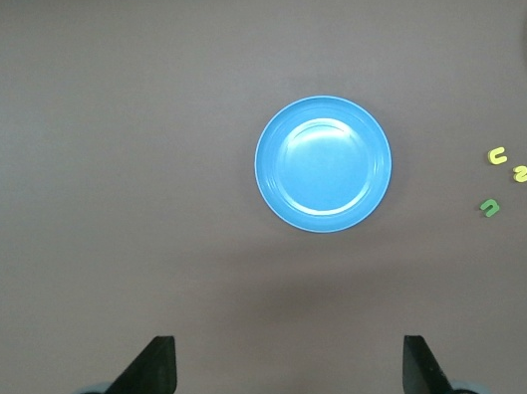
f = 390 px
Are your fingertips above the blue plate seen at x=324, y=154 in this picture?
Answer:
No.
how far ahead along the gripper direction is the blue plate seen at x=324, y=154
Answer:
42.0 centimeters.
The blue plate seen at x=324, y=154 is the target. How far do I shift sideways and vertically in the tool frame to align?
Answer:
2.3 centimeters to the right; 9.1 centimeters up.
